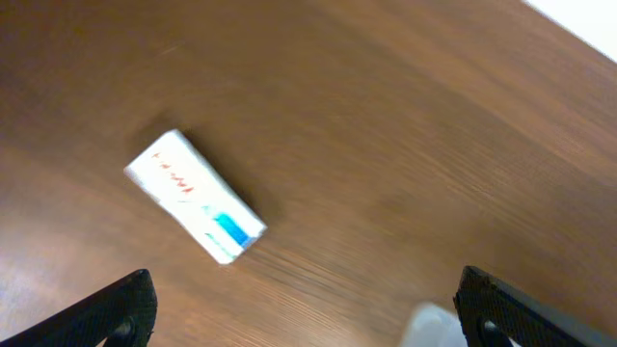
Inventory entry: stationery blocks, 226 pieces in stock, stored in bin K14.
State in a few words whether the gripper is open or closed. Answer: It is open.
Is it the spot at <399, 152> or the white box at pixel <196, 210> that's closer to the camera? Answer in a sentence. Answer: Of the white box at pixel <196, 210> and the spot at <399, 152>, the one nearer the lens is the white box at pixel <196, 210>.
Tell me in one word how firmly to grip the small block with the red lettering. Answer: Gently
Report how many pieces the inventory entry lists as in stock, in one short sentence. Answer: The entry lists 226 pieces in stock.
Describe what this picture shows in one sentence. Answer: A small white block with red lettering and a blue band lies on a brown wooden surface, with black gripper fingers at the lower corners and part of a pale object at the bottom edge.
